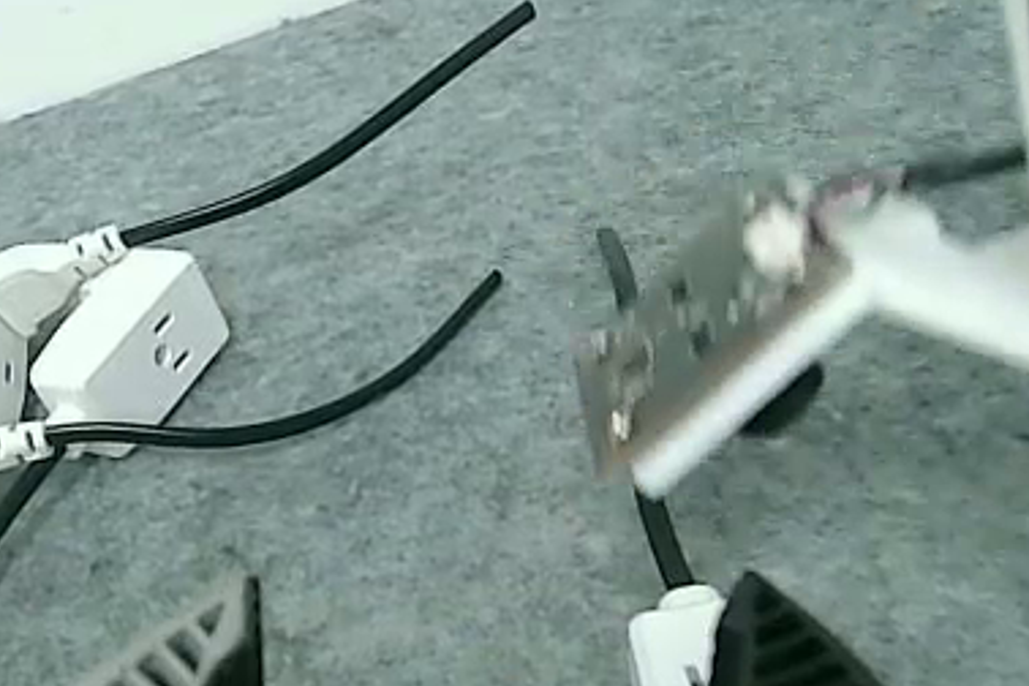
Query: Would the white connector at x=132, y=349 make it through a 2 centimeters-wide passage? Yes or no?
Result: no
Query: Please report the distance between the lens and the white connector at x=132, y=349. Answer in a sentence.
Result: Relative to the camera, the white connector at x=132, y=349 sits at a depth of 29.1 centimeters.
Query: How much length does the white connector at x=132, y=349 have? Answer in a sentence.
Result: Taking its longest dimension, the white connector at x=132, y=349 measures about 5.0 centimeters.
